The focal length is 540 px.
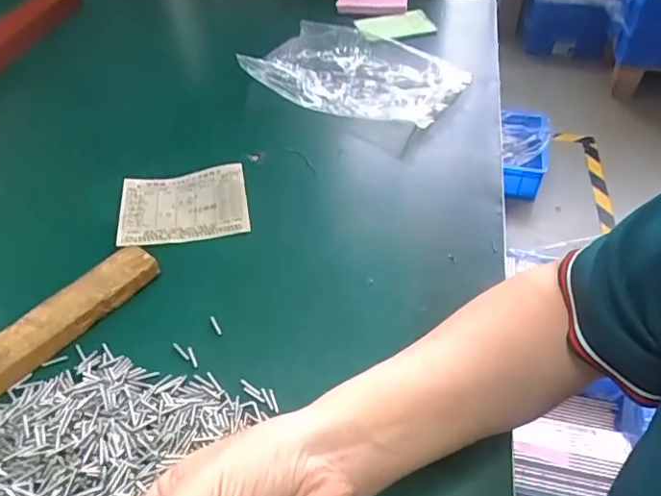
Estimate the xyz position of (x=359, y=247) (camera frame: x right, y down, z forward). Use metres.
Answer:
(0.024, 0.000, 0.441)

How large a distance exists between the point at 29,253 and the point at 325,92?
471 mm

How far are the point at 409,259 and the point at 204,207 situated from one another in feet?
0.624

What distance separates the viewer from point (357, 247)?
442 millimetres

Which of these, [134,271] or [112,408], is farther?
[134,271]

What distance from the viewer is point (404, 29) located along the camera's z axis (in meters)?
0.745

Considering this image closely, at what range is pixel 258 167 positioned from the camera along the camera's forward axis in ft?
1.709

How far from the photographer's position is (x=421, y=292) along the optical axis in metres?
0.408

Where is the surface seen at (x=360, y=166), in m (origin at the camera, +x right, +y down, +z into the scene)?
(0.030, -0.078, 0.526)

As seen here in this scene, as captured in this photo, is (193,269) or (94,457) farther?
(193,269)

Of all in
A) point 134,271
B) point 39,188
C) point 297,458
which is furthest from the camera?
point 39,188

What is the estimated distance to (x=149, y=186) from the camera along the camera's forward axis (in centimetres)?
50.6

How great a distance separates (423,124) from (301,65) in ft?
0.566

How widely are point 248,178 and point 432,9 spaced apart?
55.0 cm

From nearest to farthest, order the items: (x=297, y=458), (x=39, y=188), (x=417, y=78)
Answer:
1. (x=297, y=458)
2. (x=417, y=78)
3. (x=39, y=188)

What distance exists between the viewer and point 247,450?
0.245 meters

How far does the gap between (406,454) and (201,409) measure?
14.0 cm

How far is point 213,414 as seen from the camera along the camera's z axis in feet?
1.122

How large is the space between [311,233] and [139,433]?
0.204 meters

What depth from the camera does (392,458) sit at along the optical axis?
271 mm

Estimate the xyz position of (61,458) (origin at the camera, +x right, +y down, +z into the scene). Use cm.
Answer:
(-15.5, 12.1, 31.5)

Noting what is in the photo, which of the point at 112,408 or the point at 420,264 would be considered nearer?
the point at 112,408

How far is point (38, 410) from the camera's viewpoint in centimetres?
34.2
